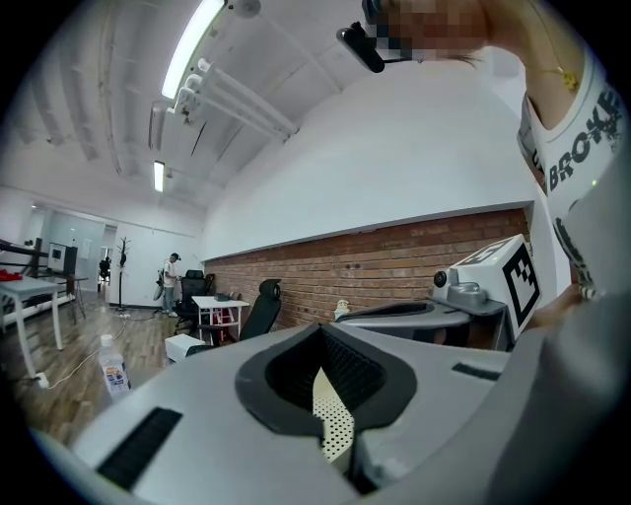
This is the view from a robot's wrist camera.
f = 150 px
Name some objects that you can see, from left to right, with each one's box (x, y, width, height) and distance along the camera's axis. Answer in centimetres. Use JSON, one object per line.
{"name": "black office chair", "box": [174, 270, 33, 64], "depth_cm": 240.6}
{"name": "black office chair", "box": [186, 279, 95, 78], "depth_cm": 116.0}
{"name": "white table", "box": [191, 296, 58, 40], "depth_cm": 147.9}

